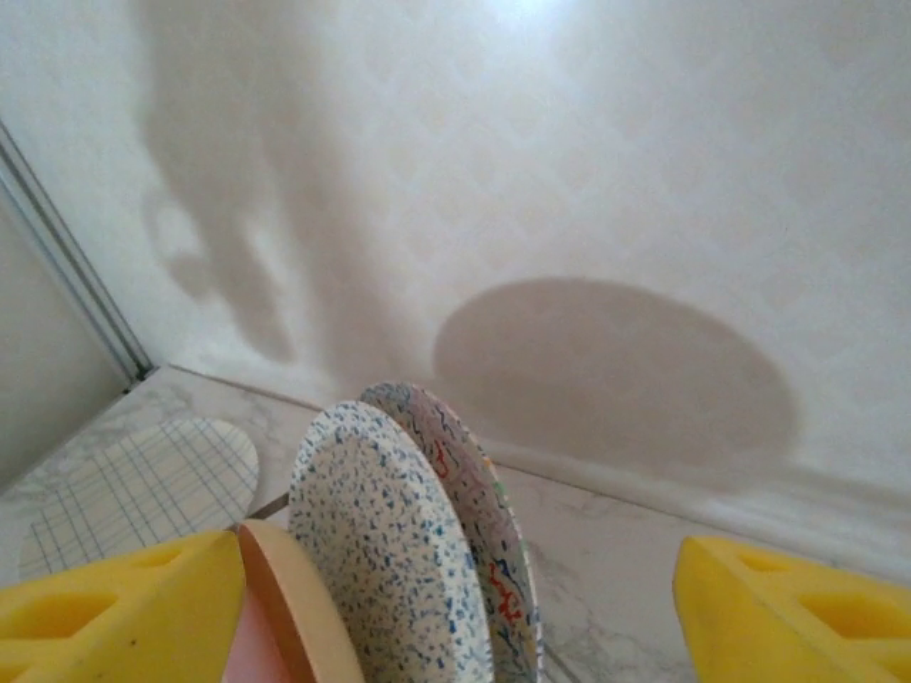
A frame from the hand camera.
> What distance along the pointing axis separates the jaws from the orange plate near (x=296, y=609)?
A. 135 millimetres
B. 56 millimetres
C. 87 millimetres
A
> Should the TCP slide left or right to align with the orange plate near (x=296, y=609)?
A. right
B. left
B
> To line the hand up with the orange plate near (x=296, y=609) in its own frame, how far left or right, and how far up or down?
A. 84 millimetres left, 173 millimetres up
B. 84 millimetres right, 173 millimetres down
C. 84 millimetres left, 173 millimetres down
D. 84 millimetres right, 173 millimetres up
C
